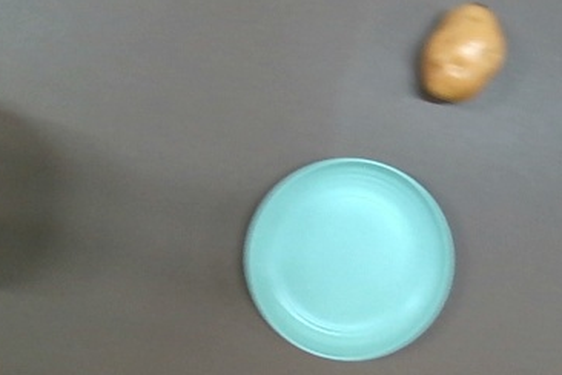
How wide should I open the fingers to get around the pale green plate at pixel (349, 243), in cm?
20.2 centimetres, roughly.

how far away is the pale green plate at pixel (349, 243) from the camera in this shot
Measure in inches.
The camera is 23.0 inches from the pale green plate at pixel (349, 243).

